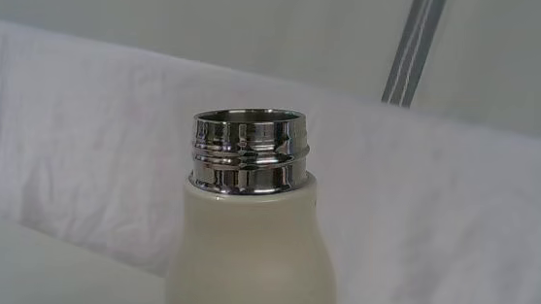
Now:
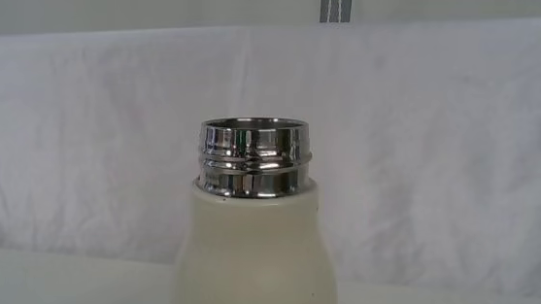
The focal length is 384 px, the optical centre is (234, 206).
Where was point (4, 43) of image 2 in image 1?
[92, 47]
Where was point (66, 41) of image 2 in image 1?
[149, 59]
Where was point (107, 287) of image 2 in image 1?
[134, 297]
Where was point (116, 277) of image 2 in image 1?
[143, 288]
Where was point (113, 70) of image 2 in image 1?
[185, 95]
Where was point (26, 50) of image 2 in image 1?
[110, 59]
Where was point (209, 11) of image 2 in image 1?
[281, 54]
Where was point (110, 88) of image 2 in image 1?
[178, 111]
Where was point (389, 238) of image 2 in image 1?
out of view
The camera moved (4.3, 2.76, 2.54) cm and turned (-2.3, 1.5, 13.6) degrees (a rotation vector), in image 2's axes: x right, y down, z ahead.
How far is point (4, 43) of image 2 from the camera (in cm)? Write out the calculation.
Match in image 1: (92, 47)
Lens distortion: small
Without the rotation = (92, 47) rotated by (2.3, -1.5, -13.6) degrees = (42, 67)
Parallax in x = 42 - 4 = 38 px
Pixels from centre = 42 - 234 = -192 px
Depth = (focal length · move right - pixels from centre · move ahead) / parallax = (384 · 4.3 - (-192) · 2.54) / 38 = (1651.2 - (-487.68)) / 38 = 2138.88 / 38 = 56.3 cm
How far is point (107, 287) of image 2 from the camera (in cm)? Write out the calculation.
Match in image 1: (134, 297)
Lens distortion: small
Without the rotation = (134, 297) rotated by (2.3, -1.5, -13.6) degrees = (147, 304)
Parallax in x = 147 - 107 = 40 px
Pixels from centre = 147 - 234 = -87 px
Depth = (focal length · move right - pixels from centre · move ahead) / parallax = (384 · 4.3 - (-87) · 2.54) / 40 = (1651.2 - (-220.98)) / 40 = 1872.18 / 40 = 46.8 cm
